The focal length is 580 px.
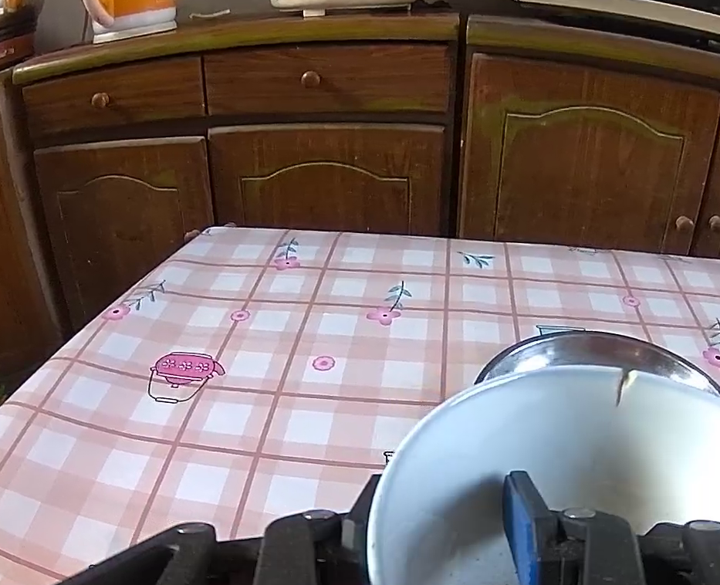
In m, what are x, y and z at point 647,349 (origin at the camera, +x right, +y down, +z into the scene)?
(0.237, 0.045, 0.434)

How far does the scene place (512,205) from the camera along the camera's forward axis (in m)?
0.81

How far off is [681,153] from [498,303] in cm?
41.9

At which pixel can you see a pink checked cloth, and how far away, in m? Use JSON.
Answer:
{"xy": [272, 386], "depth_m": 0.466}

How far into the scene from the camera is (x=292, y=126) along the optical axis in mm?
821

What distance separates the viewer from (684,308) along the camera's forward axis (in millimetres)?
542

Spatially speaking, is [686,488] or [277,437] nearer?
[686,488]

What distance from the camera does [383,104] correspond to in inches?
30.78

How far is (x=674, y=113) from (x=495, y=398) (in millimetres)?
736

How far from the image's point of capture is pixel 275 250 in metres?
0.66

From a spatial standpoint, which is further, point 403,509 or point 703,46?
point 703,46

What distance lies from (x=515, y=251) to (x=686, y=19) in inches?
18.32

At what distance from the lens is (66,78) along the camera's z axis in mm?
822

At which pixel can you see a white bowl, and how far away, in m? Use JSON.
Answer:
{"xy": [618, 492], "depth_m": 0.151}

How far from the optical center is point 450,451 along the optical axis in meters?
0.14

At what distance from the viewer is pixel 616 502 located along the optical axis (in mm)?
151

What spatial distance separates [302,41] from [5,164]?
0.58 m

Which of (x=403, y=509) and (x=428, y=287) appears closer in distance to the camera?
(x=403, y=509)

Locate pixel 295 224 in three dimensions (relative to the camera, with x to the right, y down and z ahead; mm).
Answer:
(-102, -107, 897)
